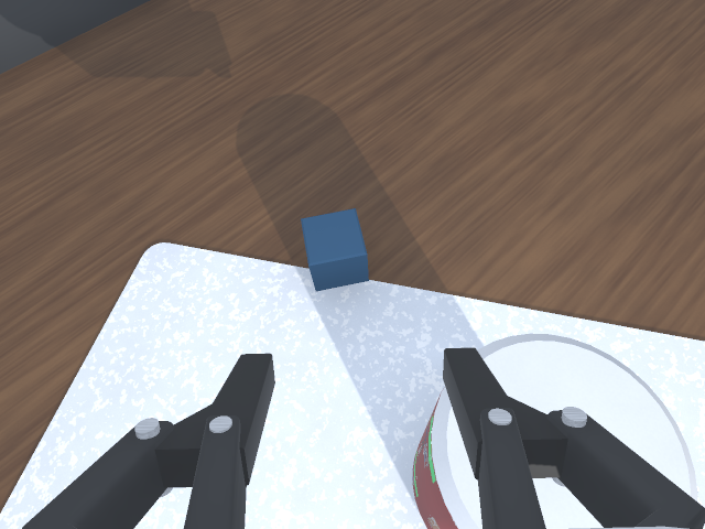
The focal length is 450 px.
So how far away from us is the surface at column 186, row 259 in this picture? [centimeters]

30.1 centimeters from the camera.

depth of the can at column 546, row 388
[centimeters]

About 13.7 centimeters from the camera.

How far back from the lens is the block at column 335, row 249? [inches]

It's roughly 10.1 inches from the lens.

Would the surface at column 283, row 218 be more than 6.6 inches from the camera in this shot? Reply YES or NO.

YES

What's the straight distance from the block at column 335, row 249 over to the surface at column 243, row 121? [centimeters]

roughly 17.5 centimeters

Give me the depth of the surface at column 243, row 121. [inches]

It's 14.5 inches away.

